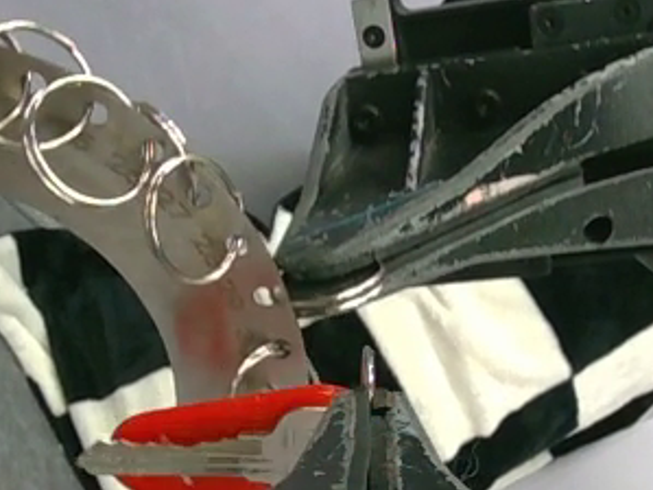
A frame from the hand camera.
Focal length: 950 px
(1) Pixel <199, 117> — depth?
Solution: Around 84.6 cm.
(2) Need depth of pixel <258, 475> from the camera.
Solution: Around 15.6 cm.
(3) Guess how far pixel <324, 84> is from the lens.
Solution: Around 83.6 cm.
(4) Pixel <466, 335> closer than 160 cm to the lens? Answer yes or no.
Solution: Yes.
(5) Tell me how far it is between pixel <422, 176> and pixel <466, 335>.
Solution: Around 55.2 cm.
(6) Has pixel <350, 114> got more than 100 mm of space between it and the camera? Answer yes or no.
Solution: Yes.
